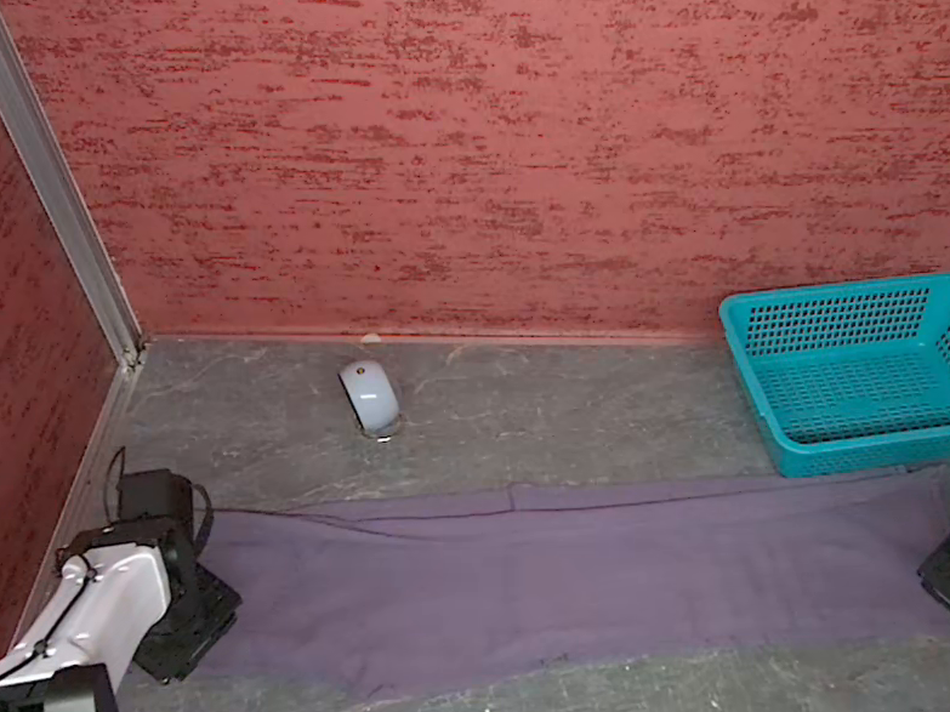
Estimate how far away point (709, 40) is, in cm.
92.4
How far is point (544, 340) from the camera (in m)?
1.252
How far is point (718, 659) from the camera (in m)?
0.944
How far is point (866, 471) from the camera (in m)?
1.083
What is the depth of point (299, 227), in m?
1.126
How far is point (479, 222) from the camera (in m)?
1.107
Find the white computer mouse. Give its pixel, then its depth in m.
(365, 382), 1.071 m
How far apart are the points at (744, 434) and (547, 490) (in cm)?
27.2
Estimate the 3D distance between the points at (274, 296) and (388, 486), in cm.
34.4
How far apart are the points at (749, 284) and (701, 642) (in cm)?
50.7
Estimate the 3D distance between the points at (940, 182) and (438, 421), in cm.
69.0
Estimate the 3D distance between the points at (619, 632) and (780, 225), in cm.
55.6
